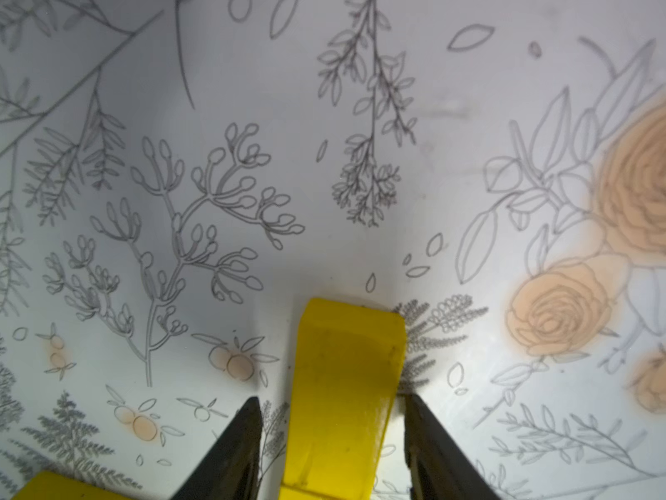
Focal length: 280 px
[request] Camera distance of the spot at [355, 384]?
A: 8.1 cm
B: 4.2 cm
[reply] A
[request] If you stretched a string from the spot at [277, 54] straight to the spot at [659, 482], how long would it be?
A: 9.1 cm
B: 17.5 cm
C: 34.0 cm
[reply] B
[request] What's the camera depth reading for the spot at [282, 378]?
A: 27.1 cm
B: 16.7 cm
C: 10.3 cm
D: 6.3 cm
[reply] C
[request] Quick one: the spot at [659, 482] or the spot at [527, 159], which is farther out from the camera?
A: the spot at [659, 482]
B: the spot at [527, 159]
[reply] A
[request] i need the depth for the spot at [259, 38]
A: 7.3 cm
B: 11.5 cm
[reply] A
